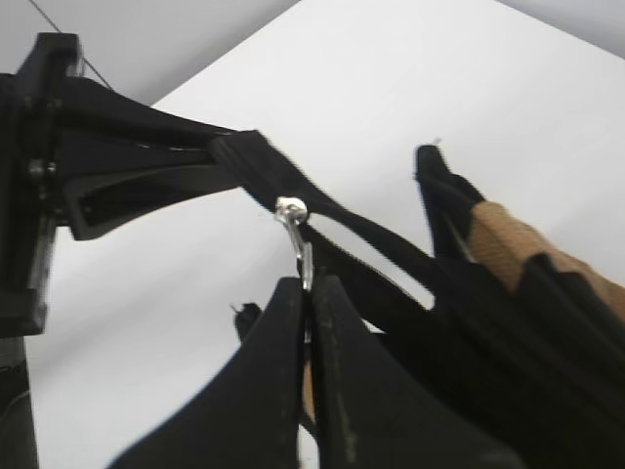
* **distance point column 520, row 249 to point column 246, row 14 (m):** 0.631
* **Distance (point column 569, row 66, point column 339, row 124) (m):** 0.202
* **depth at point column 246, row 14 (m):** 0.684
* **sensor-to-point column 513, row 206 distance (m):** 0.356
